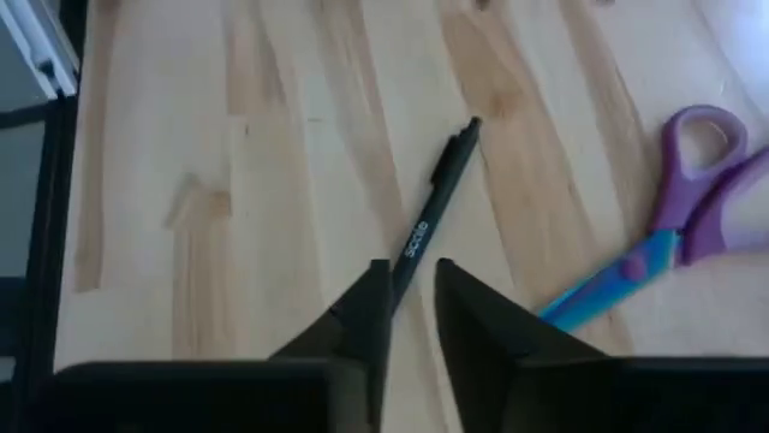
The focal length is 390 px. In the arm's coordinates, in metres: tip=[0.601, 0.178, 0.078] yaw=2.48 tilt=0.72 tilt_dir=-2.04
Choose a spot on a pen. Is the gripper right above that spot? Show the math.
Pen: pixel (430, 217)
Going straight down, the gripper lands at: (432, 312)
Error right in the picture ~ 0.002 m
Error up in the picture ~ 0.043 m
Picture right, in the arm's axes = (cos(yaw), sin(yaw)) = (cos(2.48), sin(2.48)) = (-0.789, 0.614)
Picture up, in the arm's axes = (-sin(yaw), cos(yaw)) = (-0.614, -0.789)
Move = error right * picture right + error up * picture up = 0.002 * (-0.789, 0.614) + 0.043 * (-0.614, -0.789) = (-0.028, -0.033) m
New position = tip + move = (0.601, 0.178) + (-0.028, -0.033) = (0.573, 0.145) m
Length of the move = sqrt((-0.028)**2 + (-0.033)**2) = 0.043 m
Lined up (within 0.02 m)? 0.043 >= 0.02, so no
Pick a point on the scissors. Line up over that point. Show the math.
Scissors: pixel (673, 247)
Going straight down, the gripper lands at: (432, 312)
Error right in the picture ~ 0.109 m
Error up in the picture ~ 0.026 m
Picture right, in the arm's axes = (cos(yaw), sin(yaw)) = (cos(2.48), sin(2.48)) = (-0.789, 0.614)
Picture up, in the arm's axes = (-sin(yaw), cos(yaw)) = (-0.614, -0.789)
Move = error right * picture right + error up * picture up = 0.109 * (-0.789, 0.614) + 0.026 * (-0.614, -0.789) = (-0.102, 0.046) m
New position = tip + move = (0.601, 0.178) + (-0.102, 0.046) = (0.499, 0.224) m
Length of the move = sqrt((-0.102)**2 + 0.046**2) = 0.112 m
Lined up already (within 0.02 m)? 0.112 >= 0.02, so no
